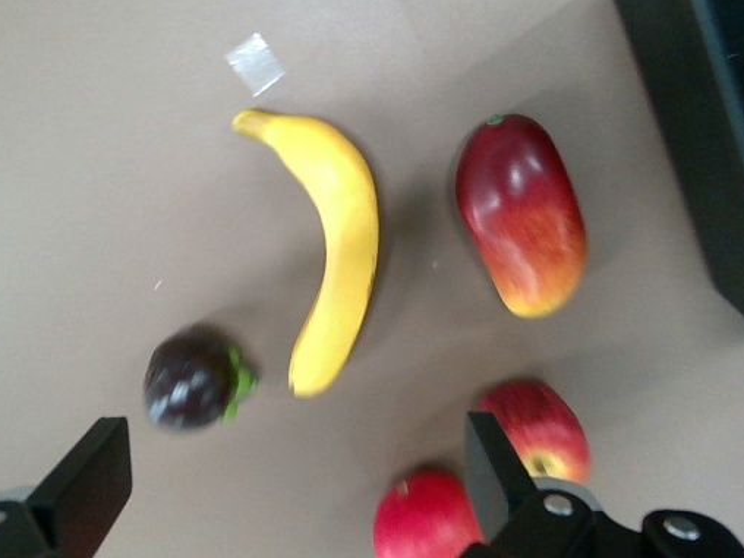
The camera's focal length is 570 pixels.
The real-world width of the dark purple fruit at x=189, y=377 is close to 70mm.
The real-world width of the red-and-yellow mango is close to 61mm.
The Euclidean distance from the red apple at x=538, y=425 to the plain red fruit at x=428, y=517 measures 99mm.
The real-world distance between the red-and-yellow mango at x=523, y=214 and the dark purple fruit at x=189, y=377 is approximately 222mm.
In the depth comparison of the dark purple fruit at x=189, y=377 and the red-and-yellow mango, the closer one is the red-and-yellow mango.
